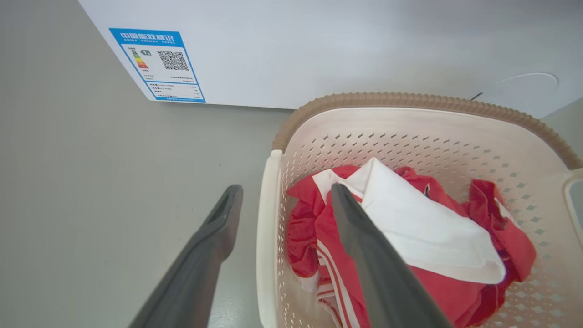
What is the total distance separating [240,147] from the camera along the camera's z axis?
0.300 meters

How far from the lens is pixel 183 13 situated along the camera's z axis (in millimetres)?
183

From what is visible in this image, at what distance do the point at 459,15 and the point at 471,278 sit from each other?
21.0cm

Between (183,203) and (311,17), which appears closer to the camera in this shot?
(311,17)

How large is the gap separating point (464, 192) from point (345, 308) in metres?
0.205

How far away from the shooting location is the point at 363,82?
24.8 cm

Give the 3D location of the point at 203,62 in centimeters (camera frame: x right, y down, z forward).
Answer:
(-9.1, -9.9, 23.2)

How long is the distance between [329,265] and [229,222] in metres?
0.151

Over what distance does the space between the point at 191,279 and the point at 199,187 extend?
232 mm

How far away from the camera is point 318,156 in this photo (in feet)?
0.736

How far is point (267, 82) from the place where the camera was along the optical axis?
0.257 meters

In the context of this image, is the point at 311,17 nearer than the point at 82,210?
Yes

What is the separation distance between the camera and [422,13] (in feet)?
0.572

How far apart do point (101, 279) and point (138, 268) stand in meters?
0.042

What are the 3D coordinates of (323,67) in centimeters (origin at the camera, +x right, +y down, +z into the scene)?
(3.7, -9.3, 23.2)

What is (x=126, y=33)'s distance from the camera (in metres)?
0.198

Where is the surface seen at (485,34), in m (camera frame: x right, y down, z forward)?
(0.176, -0.108, 0.186)

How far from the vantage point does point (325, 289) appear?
0.218 metres

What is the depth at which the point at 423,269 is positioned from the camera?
0.556 feet

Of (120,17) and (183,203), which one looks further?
(183,203)

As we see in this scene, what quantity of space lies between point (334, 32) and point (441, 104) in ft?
0.376
